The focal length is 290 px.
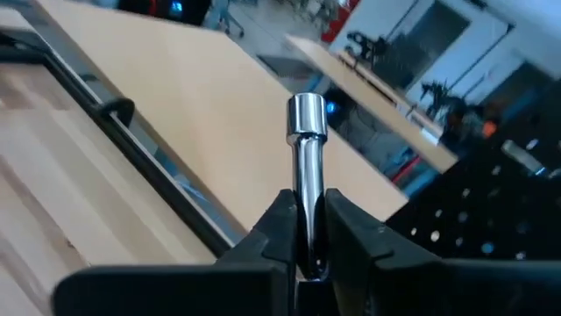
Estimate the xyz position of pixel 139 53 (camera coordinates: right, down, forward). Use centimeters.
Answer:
(-37.1, -27.1, 75.2)

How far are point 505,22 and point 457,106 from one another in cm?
117.5

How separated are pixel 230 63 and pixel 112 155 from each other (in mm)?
706

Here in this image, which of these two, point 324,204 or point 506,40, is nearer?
point 324,204

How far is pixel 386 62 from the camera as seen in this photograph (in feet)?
8.905

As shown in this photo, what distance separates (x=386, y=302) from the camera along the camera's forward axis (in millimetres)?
54

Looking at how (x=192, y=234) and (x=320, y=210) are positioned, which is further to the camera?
(x=192, y=234)

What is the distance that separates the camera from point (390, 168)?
2630 mm

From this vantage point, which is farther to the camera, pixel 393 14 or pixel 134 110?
pixel 393 14

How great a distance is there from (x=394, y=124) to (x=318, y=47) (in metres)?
1.003

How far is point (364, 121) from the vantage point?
2677mm

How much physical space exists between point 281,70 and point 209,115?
3158mm

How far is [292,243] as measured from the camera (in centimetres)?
6.8

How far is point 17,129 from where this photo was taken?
40.6 centimetres

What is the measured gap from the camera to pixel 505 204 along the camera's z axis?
185mm

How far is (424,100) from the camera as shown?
2.721 m

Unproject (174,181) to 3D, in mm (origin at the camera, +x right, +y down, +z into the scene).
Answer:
(-181, 43, 492)

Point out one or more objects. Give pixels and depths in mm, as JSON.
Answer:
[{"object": "socket", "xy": [306, 167], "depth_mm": 106}]
